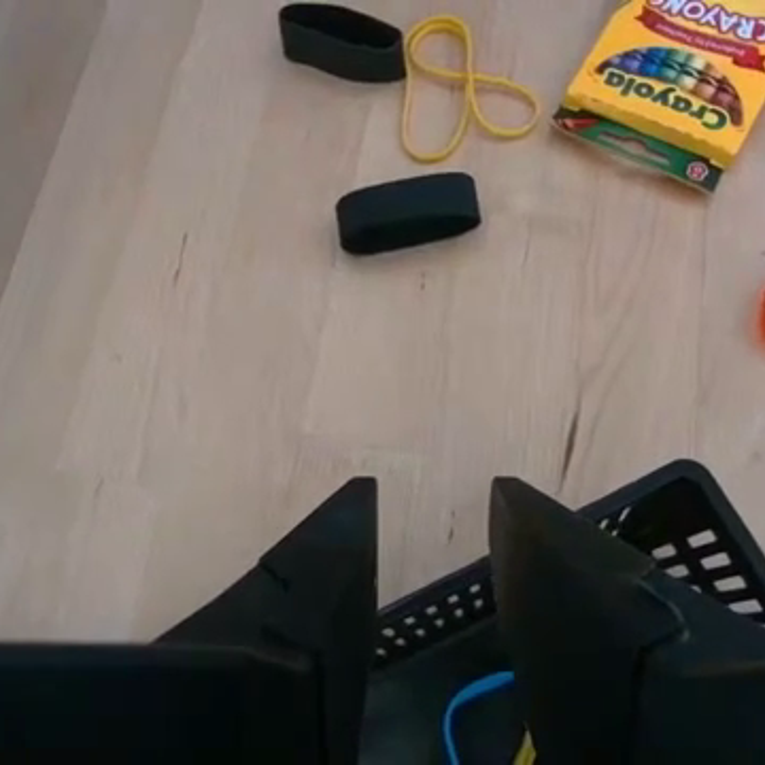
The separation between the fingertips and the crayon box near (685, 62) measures 25cm.
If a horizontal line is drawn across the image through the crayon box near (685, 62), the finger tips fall below it.
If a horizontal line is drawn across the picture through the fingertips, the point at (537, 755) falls below it.
